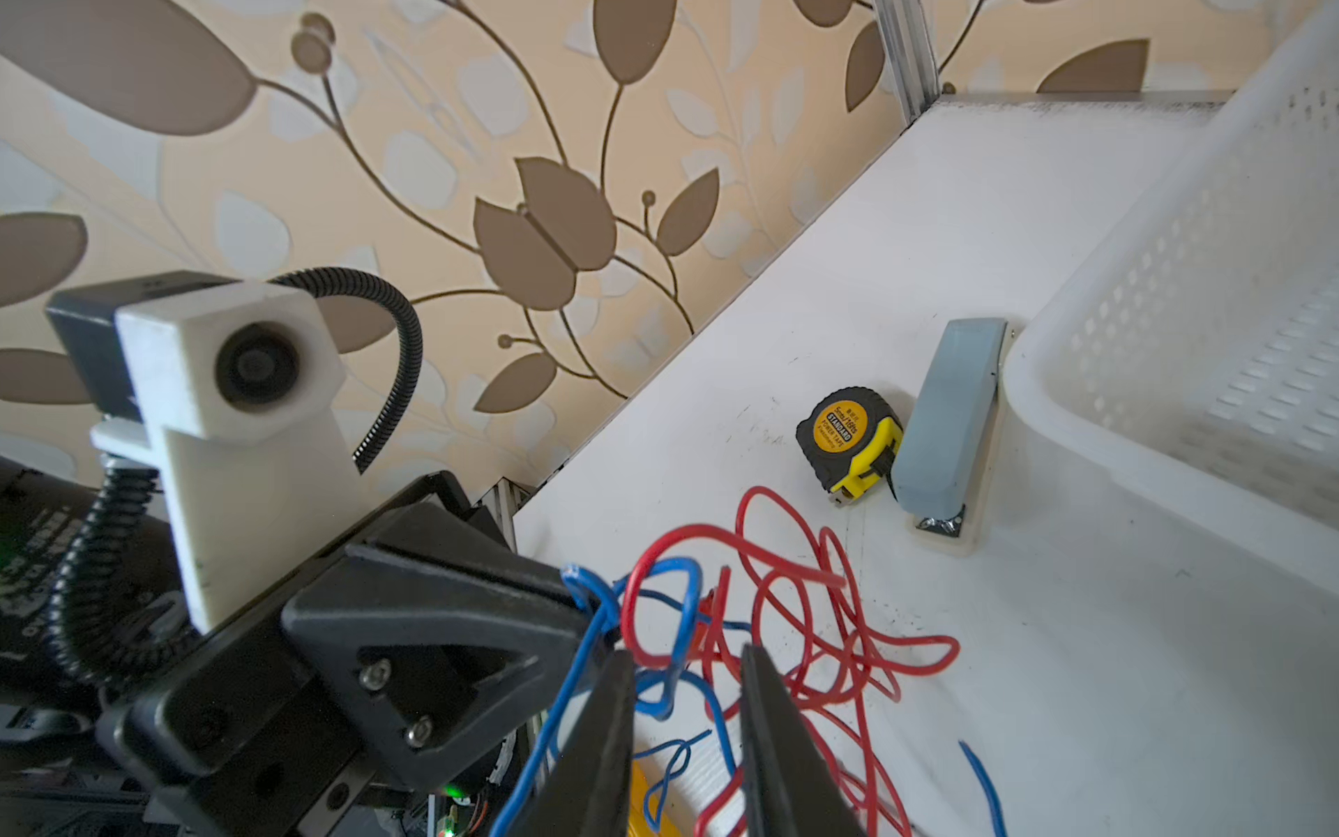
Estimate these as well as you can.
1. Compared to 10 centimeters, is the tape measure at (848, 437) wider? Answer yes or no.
No.
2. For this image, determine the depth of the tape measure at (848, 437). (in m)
0.336 meters.
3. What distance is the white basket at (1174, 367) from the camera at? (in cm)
25.5 centimeters.
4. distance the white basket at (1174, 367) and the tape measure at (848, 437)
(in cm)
17.4 centimeters.
